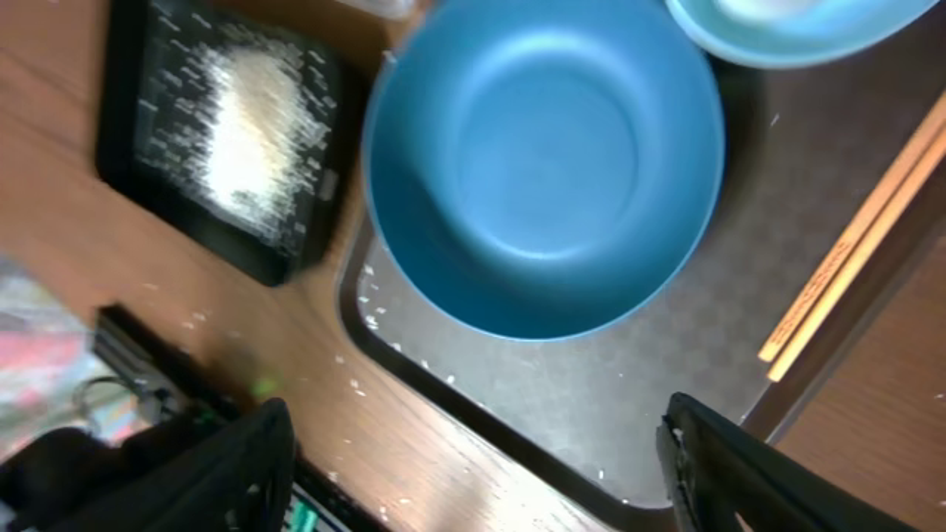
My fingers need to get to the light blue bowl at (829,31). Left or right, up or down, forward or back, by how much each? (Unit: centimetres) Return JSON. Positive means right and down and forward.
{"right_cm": 16.1, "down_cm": -7.7, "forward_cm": 16.6}
